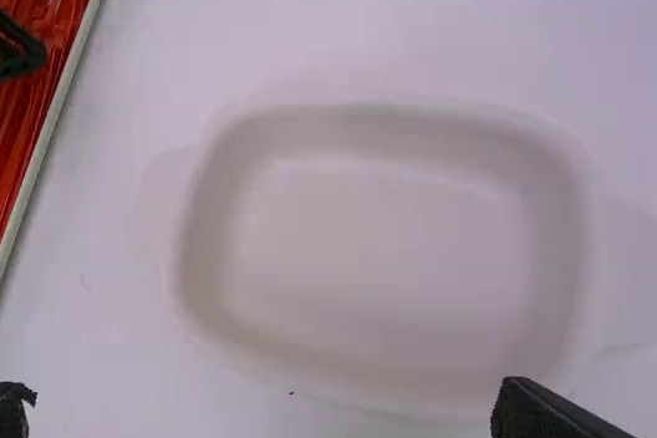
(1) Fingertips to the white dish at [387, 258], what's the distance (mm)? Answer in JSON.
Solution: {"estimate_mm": 176}
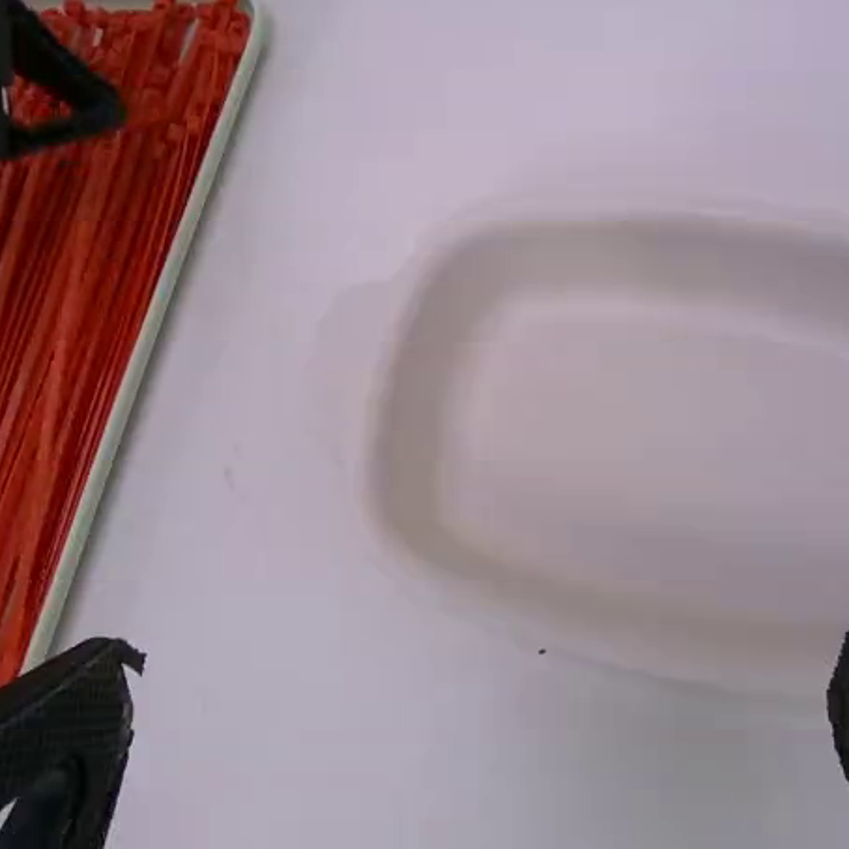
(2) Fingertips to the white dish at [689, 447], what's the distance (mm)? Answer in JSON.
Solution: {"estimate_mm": 177}
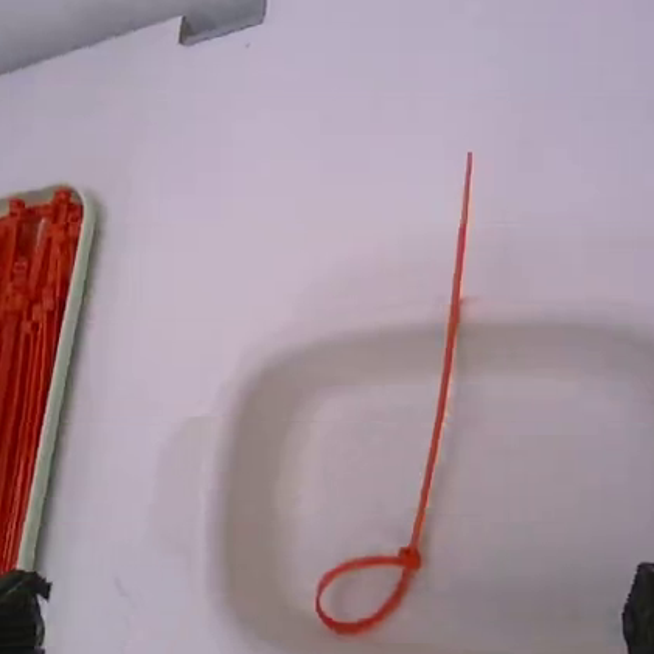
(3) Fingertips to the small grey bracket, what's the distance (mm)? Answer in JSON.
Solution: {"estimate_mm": 429}
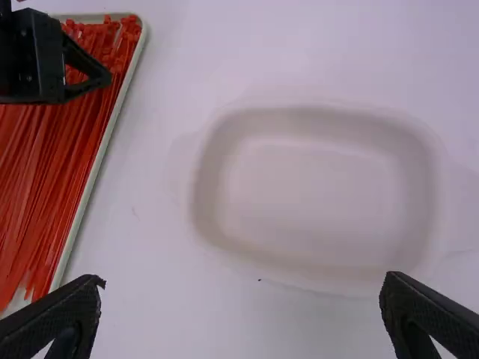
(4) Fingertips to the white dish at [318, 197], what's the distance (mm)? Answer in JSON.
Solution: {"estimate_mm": 177}
